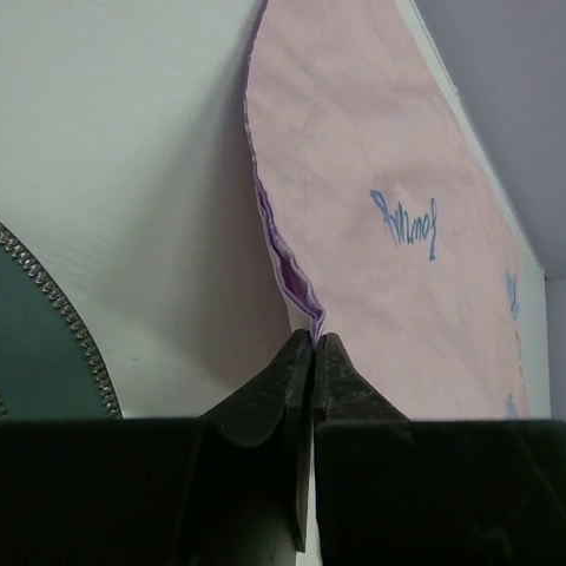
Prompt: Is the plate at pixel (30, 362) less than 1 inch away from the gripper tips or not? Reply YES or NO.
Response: NO

